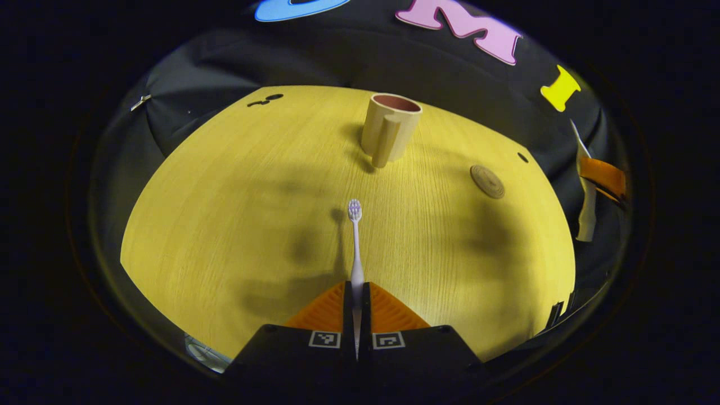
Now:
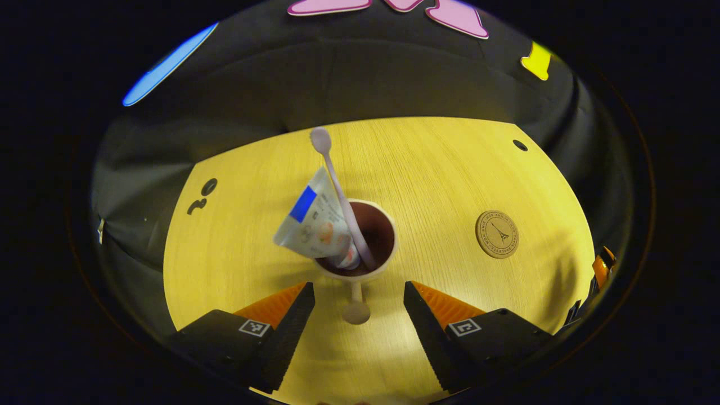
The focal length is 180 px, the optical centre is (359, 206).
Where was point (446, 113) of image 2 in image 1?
[468, 115]
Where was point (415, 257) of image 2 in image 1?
[422, 160]
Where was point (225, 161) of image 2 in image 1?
[289, 91]
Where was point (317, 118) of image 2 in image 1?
[375, 85]
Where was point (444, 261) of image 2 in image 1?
[442, 171]
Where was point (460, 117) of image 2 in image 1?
[479, 122]
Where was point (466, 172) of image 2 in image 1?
[469, 143]
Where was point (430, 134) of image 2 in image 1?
[451, 119]
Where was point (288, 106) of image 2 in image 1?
[361, 70]
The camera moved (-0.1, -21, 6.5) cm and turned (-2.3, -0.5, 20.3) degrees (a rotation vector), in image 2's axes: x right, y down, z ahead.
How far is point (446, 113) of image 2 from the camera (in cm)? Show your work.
In image 1: (468, 115)
Lens distortion: too large to triangulate
Depth by eye ≈ 38.9 cm
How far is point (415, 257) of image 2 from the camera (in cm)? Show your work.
In image 1: (422, 160)
Lens distortion: too large to triangulate
Depth by eye ≈ 21.9 cm
